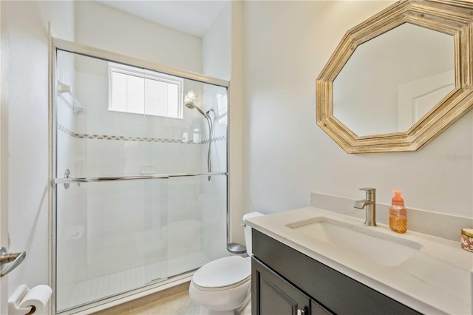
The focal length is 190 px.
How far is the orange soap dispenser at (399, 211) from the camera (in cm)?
77.3
